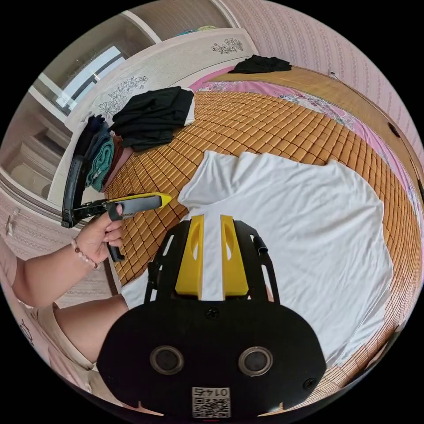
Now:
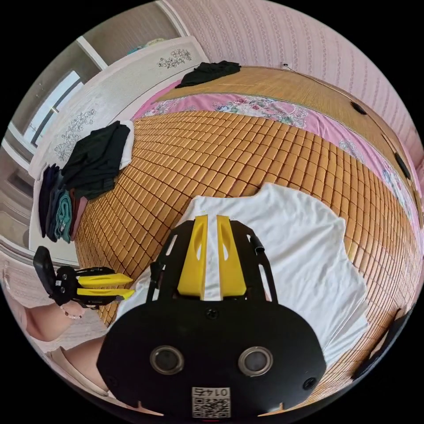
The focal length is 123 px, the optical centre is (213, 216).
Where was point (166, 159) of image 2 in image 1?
[236, 124]
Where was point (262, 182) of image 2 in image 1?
[327, 159]
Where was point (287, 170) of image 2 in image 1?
[344, 157]
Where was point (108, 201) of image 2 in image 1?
[161, 153]
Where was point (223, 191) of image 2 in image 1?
[297, 157]
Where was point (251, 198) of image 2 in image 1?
[321, 168]
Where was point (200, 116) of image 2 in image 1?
[265, 99]
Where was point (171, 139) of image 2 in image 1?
[239, 110]
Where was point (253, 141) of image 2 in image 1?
[316, 129]
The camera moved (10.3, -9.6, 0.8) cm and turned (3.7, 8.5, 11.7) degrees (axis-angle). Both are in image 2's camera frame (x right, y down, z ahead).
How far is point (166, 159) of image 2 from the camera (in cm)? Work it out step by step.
Same point in image 1: (236, 124)
Lens distortion: too large to triangulate
Depth by eye: about 32.4 cm
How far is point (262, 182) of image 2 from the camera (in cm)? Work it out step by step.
Same point in image 1: (327, 159)
Lens distortion: too large to triangulate
Depth by eye: about 22.5 cm
